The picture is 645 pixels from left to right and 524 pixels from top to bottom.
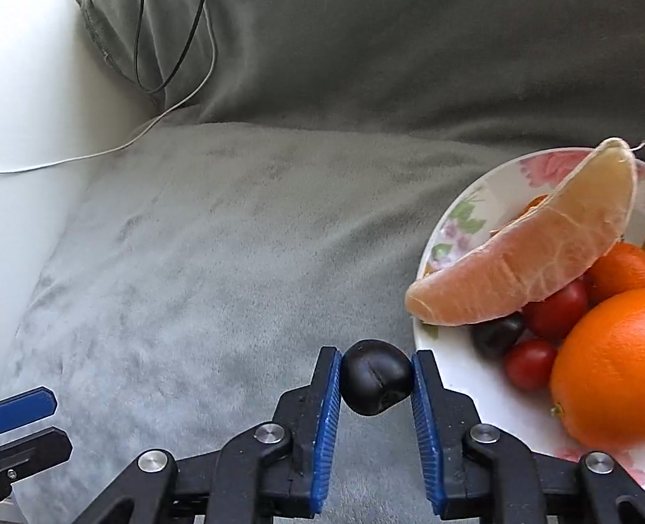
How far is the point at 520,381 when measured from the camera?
5.80 inches

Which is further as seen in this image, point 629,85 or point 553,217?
point 629,85

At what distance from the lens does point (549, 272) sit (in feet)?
0.435

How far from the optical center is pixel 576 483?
57mm

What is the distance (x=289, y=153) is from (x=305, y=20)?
104 mm

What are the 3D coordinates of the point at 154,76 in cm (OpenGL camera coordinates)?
(-20.4, 21.5, -38.6)

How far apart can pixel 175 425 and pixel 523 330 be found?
0.209m

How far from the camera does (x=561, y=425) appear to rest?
13.3cm

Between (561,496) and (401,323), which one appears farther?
(401,323)

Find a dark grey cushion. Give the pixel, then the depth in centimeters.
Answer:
(463, 32), 19.4 centimeters

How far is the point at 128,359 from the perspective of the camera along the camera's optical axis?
26.0 cm

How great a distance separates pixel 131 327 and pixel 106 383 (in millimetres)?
50

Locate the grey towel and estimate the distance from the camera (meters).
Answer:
(195, 306), 0.258 meters

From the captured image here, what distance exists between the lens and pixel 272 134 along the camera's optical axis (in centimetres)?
31.3

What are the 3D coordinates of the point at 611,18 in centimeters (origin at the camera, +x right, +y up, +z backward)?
(14.7, 13.2, -12.8)

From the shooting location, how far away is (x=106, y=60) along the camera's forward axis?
0.360 m

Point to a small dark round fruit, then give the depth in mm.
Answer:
[375,378], 106 mm

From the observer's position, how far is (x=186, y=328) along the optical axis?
0.252m

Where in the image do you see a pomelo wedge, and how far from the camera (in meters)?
(525, 257), 0.134 meters

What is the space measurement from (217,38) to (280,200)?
17.4 cm

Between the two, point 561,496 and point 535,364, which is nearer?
point 561,496
